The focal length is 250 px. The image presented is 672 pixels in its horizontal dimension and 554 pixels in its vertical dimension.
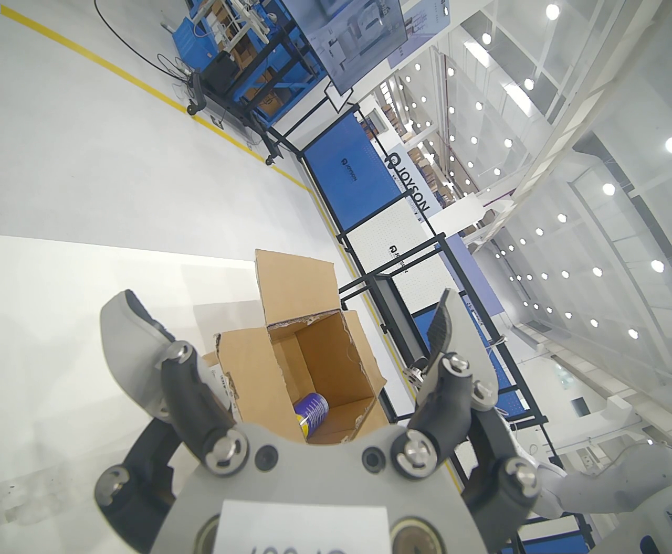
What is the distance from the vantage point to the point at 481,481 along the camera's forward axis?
68 mm

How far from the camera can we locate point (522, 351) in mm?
4935

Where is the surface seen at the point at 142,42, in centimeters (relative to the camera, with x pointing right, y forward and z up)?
(-143.8, 182.2, 192.1)

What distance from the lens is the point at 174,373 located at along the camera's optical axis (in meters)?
0.07

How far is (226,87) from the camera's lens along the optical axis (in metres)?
2.27

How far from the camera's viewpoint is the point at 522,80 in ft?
11.20

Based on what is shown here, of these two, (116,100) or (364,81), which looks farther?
(364,81)

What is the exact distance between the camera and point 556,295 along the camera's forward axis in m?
5.14

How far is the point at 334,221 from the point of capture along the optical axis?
11.921 feet

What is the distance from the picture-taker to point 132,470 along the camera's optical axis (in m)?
0.07

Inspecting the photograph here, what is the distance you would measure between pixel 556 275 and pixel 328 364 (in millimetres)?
6398

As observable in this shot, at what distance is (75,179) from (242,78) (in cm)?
194.3

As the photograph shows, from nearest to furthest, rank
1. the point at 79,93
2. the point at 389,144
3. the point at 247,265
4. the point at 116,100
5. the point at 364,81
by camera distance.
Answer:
the point at 247,265 < the point at 79,93 < the point at 116,100 < the point at 364,81 < the point at 389,144

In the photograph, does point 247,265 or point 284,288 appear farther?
point 247,265

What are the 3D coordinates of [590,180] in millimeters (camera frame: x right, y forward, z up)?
(4102, 3501, 1536)

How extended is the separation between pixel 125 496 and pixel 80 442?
310 mm

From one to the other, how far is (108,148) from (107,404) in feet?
4.89

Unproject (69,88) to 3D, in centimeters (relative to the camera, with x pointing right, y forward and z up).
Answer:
(-129.2, 113.9, 99.2)

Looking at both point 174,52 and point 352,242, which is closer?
point 174,52

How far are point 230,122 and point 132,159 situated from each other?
1.53m

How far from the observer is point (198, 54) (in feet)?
7.43

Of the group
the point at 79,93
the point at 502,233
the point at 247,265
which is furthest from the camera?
the point at 502,233

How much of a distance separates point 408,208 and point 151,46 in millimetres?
2989
